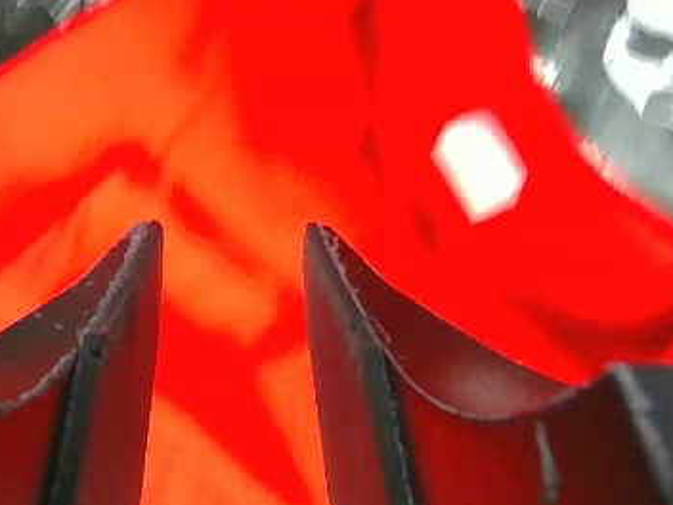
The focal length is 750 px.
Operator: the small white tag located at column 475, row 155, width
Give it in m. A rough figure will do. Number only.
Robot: 0.02
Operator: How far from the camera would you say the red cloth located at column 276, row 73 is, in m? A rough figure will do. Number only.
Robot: 0.25
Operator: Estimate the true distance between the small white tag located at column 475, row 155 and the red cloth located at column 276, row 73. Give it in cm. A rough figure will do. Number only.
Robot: 7
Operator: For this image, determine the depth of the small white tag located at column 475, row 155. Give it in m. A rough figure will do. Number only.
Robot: 0.23
